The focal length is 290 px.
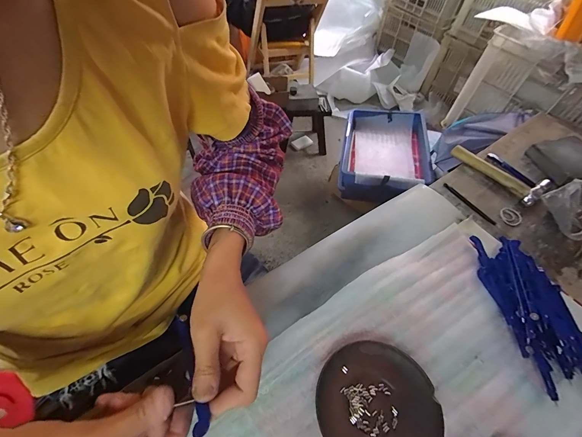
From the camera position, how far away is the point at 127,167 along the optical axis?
0.226 m

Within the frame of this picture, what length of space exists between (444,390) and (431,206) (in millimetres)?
250

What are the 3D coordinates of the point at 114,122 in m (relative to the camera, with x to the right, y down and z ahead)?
(-0.126, -0.068, 0.205)

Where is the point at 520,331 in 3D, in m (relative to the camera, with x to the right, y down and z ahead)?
(0.259, 0.127, 0.325)

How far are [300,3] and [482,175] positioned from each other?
1.165 meters

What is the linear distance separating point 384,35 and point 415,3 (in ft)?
0.697

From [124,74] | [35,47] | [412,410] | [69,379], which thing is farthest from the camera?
[69,379]

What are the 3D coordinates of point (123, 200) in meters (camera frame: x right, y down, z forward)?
(-0.137, -0.014, 0.235)

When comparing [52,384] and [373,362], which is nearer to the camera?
[373,362]

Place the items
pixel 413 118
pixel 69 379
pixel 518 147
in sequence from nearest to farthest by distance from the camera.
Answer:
pixel 69 379 → pixel 518 147 → pixel 413 118

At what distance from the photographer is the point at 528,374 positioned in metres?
0.310

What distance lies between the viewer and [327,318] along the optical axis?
0.330 m

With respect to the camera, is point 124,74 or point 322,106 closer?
point 124,74

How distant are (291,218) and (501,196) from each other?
2.607ft

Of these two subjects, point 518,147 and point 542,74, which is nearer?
point 518,147

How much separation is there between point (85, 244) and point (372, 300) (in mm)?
295

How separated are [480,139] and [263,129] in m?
0.742

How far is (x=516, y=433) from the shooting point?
277 mm

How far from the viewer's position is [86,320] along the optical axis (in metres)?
0.318

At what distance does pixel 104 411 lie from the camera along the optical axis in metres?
0.205

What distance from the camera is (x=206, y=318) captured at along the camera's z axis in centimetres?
24.0

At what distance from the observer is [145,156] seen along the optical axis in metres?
0.235

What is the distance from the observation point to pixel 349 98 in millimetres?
1638
